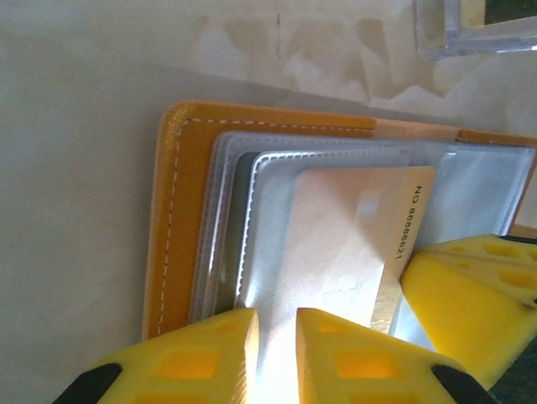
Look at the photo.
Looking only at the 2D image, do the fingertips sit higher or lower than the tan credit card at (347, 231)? lower
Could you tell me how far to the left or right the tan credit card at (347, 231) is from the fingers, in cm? right: 1.9
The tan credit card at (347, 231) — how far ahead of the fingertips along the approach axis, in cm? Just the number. 1.7
